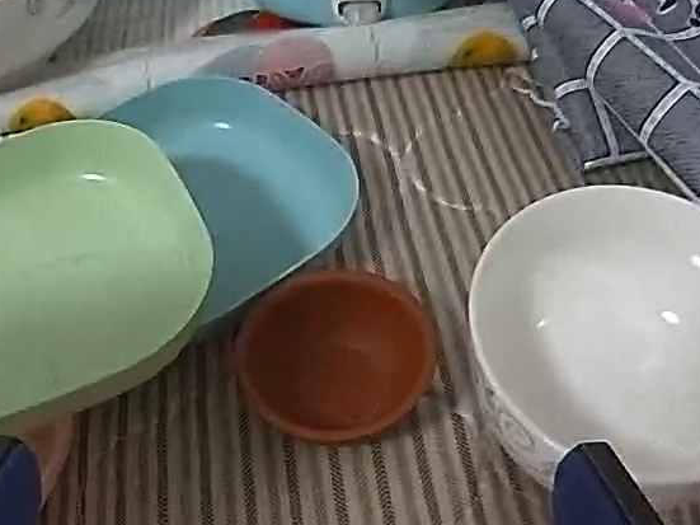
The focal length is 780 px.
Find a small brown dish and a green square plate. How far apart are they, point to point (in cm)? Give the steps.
Small brown dish: pixel (338, 350), depth ≈ 29.5 cm
Green square plate: pixel (27, 280), depth ≈ 30.3 cm
Offset across the image ≈ 12.7 cm
Depth offset = 30.3 - 29.5 = 0.8 cm
Distance = √(offset across the image² + depth offset²) = √(12.7² + 0.8²) = 12.7 cm
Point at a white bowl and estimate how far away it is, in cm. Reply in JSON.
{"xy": [643, 331], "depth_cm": 27.4}
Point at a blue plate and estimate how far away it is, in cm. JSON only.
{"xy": [268, 178], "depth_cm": 36.6}
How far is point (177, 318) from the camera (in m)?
0.255
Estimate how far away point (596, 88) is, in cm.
34.5
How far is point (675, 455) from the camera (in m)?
0.250
